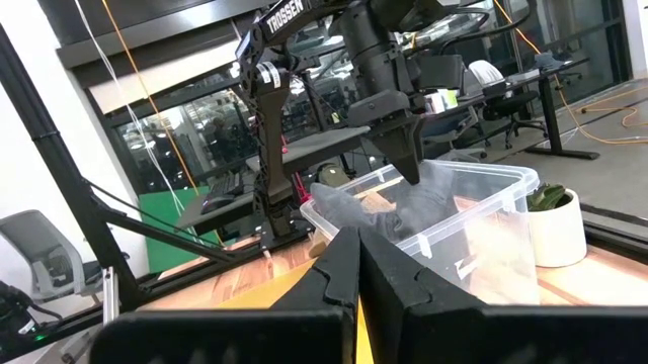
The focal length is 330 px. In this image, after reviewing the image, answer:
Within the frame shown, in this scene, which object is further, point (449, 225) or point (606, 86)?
point (606, 86)

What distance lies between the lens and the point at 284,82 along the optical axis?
56.9 centimetres

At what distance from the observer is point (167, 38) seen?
290.5cm

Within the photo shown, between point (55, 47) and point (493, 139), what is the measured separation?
4.330 metres

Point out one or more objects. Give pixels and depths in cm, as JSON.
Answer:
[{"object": "plant", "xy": [552, 222], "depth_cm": 37.3}]

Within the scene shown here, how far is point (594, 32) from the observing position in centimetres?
387.2

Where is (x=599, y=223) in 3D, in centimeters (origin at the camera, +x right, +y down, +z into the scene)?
(33.9, 5.1, 40.4)

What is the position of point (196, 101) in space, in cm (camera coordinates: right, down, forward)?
(-132.0, -82.1, 325.1)

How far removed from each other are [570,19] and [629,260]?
4.751m

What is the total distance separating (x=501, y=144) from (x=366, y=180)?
12.417 feet

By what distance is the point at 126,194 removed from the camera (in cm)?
294.7

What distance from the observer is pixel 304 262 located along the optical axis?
0.652 meters

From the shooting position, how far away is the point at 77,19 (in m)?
2.677

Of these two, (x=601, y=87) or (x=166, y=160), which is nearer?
(x=166, y=160)

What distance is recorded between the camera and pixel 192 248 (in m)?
0.743

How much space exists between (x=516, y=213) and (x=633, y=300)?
0.498 feet

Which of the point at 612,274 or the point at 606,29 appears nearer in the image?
the point at 612,274

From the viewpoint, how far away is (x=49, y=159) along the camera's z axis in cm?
63.7
